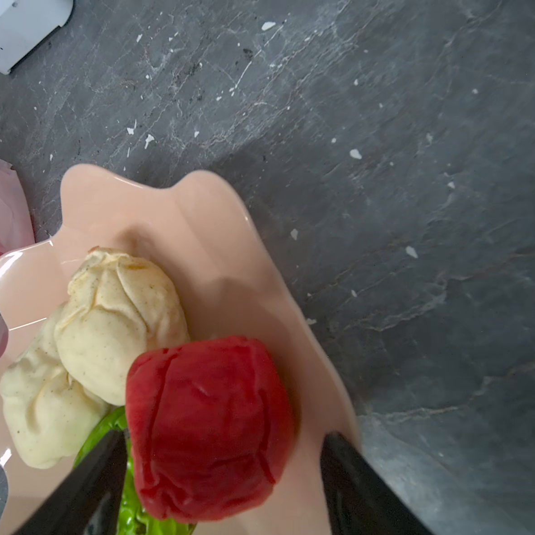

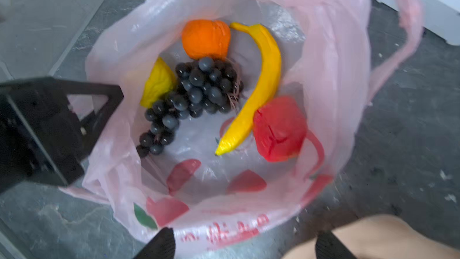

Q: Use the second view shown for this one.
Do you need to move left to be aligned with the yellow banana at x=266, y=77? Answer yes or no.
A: No.
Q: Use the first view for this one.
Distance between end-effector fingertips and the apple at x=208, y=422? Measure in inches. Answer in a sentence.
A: The gap between the jaw tips and the apple at x=208, y=422 is about 0.4 inches.
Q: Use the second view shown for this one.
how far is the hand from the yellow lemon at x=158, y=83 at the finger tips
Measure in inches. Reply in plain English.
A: Straight-line range from the fingertips to the yellow lemon at x=158, y=83: 8.9 inches.
